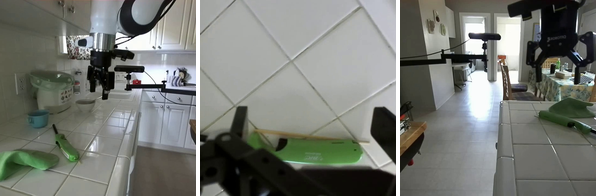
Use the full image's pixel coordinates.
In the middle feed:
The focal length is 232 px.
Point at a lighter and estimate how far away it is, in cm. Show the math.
Position in the image: (330, 151)
Endpoints: (303, 163), (305, 139)
Span in pixels = sqrt((305 - 303)^2 + (163 - 139)^2) = 24 px
Actual span ≈ 3.5 cm
Distance from the camera = focal length * actual span / span in pixels = 232 * 3.5 / 24 = 33.8 cm
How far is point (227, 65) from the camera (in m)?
0.34
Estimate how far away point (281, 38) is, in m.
0.31
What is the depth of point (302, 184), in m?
0.08
